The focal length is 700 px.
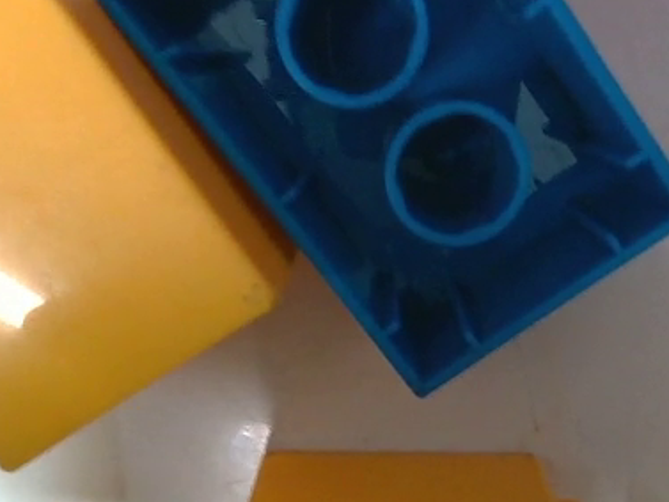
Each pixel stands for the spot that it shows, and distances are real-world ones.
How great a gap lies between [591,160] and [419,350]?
2.6 cm

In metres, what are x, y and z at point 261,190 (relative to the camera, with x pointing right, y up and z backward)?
(-0.006, 0.005, -0.064)

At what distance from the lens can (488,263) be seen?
0.247ft

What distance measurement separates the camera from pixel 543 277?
0.224ft

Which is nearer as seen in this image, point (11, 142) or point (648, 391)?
point (11, 142)

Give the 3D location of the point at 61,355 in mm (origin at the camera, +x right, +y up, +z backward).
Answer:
(-24, -9, -61)

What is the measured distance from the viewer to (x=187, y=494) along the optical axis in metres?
0.101

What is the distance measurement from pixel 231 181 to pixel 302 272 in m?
0.028

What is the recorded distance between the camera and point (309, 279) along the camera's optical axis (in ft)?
0.298

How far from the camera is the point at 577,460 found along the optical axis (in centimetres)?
9.5

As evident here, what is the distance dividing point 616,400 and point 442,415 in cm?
2.4

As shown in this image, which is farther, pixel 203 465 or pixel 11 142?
pixel 203 465

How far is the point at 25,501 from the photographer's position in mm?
103

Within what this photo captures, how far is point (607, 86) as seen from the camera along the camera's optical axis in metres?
0.061

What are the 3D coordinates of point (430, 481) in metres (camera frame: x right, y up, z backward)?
(0.012, -0.030, -0.088)

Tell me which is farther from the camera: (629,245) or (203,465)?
(203,465)

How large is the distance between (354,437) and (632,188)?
50 mm

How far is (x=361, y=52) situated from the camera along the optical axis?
0.234 feet

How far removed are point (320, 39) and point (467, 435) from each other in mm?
56

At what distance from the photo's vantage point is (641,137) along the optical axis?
0.062 m
